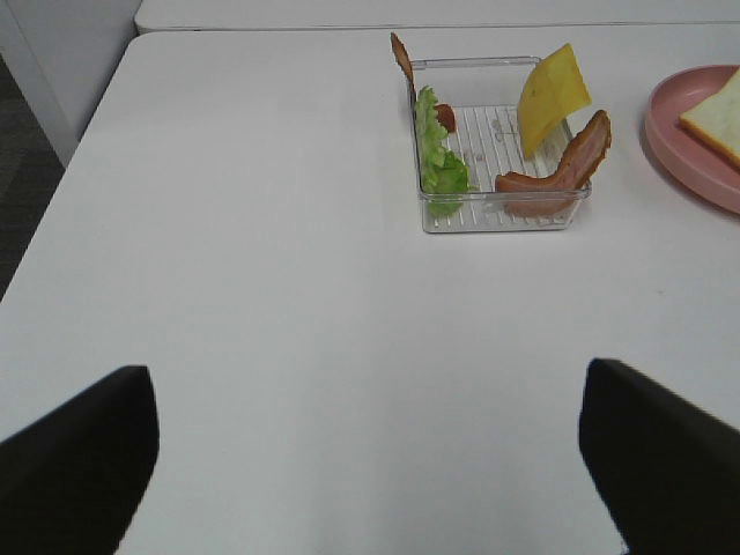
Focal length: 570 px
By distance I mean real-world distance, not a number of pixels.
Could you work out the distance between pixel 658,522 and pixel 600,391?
1 inch.
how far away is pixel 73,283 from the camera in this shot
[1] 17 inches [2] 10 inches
1
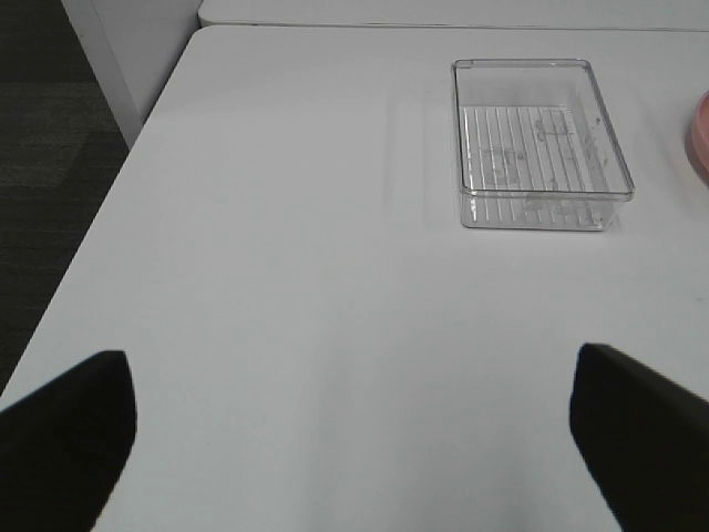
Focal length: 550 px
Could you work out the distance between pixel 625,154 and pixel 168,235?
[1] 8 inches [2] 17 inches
2
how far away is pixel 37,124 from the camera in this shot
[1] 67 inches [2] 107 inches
1
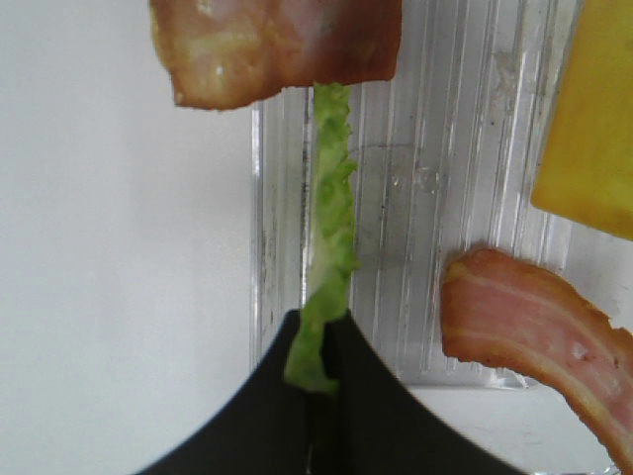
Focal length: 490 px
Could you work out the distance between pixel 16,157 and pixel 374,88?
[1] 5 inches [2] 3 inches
1
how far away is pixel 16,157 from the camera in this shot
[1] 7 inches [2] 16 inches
1
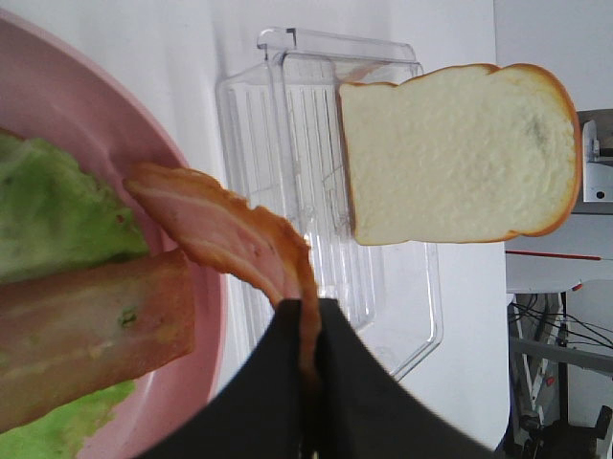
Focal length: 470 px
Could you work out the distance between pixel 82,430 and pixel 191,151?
5 inches.
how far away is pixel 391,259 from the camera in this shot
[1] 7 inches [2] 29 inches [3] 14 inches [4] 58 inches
3
